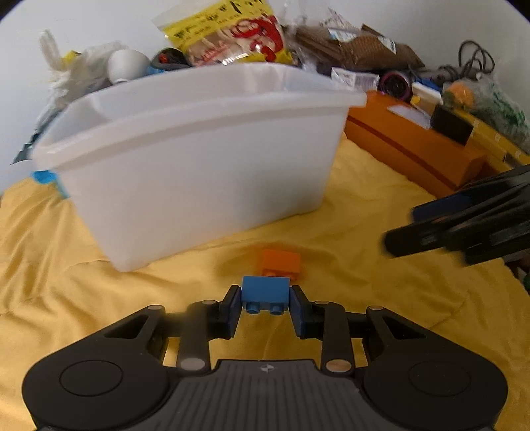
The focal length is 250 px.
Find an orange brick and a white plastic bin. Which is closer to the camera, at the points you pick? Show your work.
Orange brick: pixel (281, 263), depth ≈ 21.0 cm
White plastic bin: pixel (198, 159), depth ≈ 16.6 cm
Depths: 16.6 < 21.0
Answer: white plastic bin
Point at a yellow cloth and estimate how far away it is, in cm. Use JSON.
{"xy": [99, 275], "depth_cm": 19.7}
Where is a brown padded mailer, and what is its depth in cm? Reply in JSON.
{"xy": [357, 49], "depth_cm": 35.0}
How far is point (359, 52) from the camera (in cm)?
35.3
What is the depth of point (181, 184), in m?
0.175
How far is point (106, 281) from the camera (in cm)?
19.4
